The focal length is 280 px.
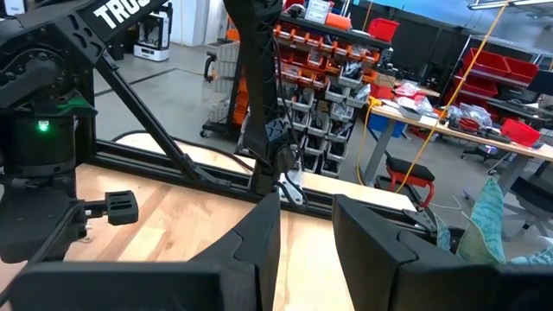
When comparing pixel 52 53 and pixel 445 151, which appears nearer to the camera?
pixel 52 53

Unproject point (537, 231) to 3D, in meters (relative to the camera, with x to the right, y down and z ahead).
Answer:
(2.435, 0.703, 2.574)

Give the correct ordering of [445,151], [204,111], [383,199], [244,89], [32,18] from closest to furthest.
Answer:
[32,18] < [383,199] < [244,89] < [204,111] < [445,151]

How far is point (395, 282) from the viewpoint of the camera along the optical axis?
0.059m

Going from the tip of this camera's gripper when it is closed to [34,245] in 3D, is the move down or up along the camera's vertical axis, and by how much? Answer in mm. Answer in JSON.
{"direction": "down", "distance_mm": 56}

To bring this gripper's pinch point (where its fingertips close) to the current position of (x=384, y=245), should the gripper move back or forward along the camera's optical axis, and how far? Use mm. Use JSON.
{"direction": "back", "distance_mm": 45}

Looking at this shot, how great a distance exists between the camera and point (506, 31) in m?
4.321

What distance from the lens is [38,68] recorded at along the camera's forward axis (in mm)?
227

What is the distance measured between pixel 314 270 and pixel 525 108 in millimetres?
4417

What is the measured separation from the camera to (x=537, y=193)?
2331mm

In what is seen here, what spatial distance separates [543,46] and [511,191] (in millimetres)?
3376

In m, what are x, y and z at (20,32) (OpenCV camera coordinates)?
(-0.204, -0.098, 0.218)

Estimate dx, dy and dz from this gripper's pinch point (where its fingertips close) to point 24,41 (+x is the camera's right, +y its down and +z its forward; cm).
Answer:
(-21.4, -11.1, 11.2)

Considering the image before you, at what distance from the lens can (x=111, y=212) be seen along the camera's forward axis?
0.317 m

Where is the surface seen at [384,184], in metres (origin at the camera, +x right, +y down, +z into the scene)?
(0.936, 0.243, 2.441)

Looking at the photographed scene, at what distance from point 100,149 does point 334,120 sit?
1.782 m

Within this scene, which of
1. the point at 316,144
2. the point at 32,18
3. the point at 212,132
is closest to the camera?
the point at 32,18

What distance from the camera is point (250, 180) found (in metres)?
0.570

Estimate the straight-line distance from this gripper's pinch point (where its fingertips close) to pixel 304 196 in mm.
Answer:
465

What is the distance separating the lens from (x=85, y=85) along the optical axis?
0.476m

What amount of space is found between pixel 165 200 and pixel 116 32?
1.010ft

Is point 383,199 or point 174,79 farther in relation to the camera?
point 174,79

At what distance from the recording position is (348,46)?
6.232 feet

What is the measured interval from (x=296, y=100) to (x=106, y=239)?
1.795 metres

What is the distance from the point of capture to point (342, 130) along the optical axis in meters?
2.132

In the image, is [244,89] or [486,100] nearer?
[244,89]

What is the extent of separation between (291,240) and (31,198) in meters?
0.359
